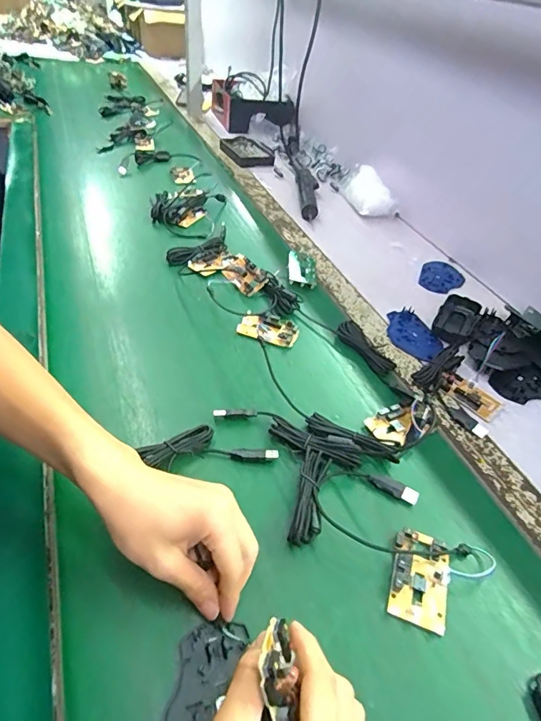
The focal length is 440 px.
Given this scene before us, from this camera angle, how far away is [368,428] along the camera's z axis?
490 mm

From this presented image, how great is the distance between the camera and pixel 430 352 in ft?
2.01

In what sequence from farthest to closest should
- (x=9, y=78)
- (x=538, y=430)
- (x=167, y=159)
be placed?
(x=9, y=78) → (x=167, y=159) → (x=538, y=430)

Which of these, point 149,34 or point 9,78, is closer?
point 9,78

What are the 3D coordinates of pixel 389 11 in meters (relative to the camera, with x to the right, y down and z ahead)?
(0.249, -0.729, 0.926)

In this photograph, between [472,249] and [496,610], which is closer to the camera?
[496,610]

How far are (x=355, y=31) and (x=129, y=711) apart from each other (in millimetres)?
1275

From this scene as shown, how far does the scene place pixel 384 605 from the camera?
362mm

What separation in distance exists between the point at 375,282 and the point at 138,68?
188.6cm

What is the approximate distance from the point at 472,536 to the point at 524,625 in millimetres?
75

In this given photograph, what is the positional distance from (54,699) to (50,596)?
6.9 centimetres

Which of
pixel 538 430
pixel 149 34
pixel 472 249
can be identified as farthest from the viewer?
pixel 149 34

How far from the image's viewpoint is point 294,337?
23.34 inches

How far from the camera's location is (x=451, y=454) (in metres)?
0.49

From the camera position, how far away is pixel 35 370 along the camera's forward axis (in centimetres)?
37.3

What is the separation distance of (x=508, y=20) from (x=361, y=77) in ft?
1.43

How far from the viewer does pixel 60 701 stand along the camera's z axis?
295 mm

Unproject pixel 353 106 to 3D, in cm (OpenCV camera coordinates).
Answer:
(20.5, -62.3, 108.8)

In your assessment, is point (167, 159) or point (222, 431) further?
point (167, 159)

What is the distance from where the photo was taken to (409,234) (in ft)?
3.01

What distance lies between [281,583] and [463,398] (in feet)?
1.06

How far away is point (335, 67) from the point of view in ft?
3.63

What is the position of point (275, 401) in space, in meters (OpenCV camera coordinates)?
(0.006, 0.048, 0.521)
